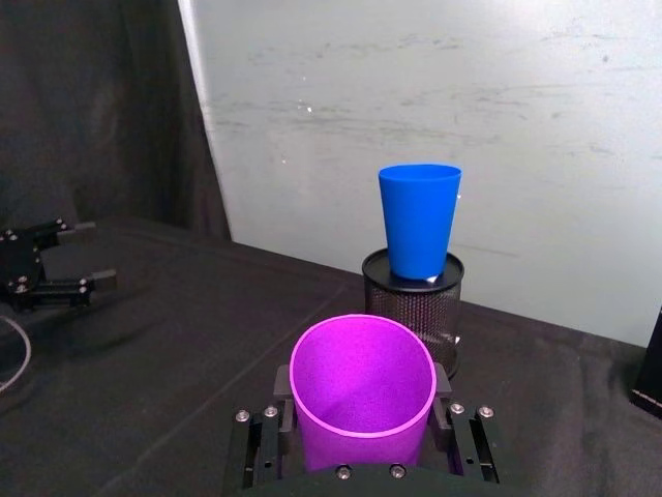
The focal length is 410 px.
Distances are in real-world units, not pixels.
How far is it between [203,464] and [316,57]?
0.72m

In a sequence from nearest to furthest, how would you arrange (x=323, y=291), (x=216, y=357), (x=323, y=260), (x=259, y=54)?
(x=216, y=357)
(x=323, y=291)
(x=259, y=54)
(x=323, y=260)

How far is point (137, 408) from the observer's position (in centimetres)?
33.9

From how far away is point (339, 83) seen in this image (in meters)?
0.77

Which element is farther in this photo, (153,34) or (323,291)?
(153,34)

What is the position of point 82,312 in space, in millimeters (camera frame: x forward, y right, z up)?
(491, -302, -76)

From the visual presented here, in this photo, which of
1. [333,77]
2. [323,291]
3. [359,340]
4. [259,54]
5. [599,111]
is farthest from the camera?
[259,54]

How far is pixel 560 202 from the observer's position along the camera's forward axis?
2.016 ft

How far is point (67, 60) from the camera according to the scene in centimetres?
74.2

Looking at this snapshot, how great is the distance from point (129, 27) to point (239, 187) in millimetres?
410

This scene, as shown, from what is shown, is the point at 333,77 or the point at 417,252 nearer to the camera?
the point at 417,252

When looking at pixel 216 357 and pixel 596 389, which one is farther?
pixel 216 357

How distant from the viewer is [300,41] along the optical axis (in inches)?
30.93

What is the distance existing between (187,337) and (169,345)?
0.067 ft

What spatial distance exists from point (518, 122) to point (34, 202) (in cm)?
84.8

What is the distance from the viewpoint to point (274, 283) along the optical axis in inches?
21.05

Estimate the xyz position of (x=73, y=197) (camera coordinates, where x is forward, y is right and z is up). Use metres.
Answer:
(0.796, -0.505, 0.103)

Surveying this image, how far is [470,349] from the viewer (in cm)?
39.1

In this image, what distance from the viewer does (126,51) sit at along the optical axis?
0.82 m

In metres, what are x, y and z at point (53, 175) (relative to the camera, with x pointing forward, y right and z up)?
(0.760, -0.522, 0.139)

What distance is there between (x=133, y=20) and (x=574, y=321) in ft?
3.29

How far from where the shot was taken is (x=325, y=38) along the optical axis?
0.75m

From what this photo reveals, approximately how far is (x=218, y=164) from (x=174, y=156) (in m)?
0.12
